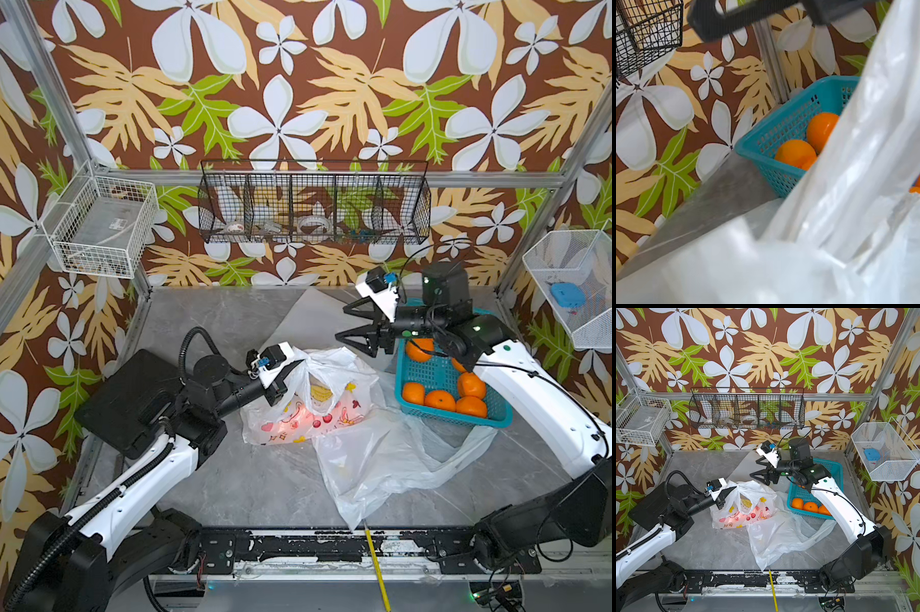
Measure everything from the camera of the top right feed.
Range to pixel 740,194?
62.6 centimetres
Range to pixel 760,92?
88.7 centimetres
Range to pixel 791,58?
87.7 centimetres
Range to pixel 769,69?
89.8 centimetres
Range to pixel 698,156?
72.8 centimetres
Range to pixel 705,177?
74.9 centimetres
